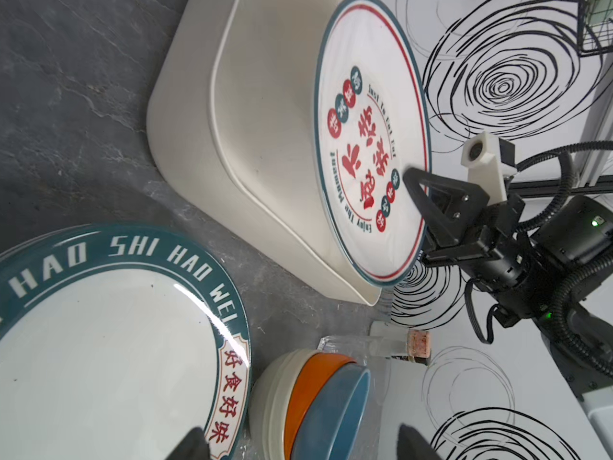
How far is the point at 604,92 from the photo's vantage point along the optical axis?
0.59 m

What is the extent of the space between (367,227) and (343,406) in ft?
0.45

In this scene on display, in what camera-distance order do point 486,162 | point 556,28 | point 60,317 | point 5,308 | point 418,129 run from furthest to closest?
1. point 556,28
2. point 486,162
3. point 418,129
4. point 60,317
5. point 5,308

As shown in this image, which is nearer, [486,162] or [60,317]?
[60,317]

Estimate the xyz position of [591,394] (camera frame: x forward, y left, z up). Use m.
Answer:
(0.300, -0.275, -0.149)

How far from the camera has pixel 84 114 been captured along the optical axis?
0.20 meters

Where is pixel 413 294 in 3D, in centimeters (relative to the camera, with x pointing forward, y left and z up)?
(86.7, -29.0, -16.8)

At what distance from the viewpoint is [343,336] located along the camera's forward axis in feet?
1.70

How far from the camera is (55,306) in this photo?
15.9 cm

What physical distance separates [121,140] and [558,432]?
0.87m

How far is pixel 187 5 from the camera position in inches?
10.00

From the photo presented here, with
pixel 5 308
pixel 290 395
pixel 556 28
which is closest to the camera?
pixel 5 308

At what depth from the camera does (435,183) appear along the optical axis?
0.33 meters

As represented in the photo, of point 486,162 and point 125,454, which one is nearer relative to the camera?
point 125,454

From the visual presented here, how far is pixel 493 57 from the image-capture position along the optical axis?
0.59 metres

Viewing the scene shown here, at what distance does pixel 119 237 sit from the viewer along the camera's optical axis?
17.8 cm

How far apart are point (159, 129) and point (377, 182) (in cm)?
17.3

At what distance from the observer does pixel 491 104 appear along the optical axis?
0.67 meters

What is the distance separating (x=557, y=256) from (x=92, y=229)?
15.57 inches

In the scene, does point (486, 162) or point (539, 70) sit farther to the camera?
point (539, 70)

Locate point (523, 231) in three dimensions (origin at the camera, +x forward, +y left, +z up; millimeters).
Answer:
(349, -235, -3)

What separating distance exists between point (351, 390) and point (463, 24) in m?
0.57

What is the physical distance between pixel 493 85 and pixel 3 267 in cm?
74.2
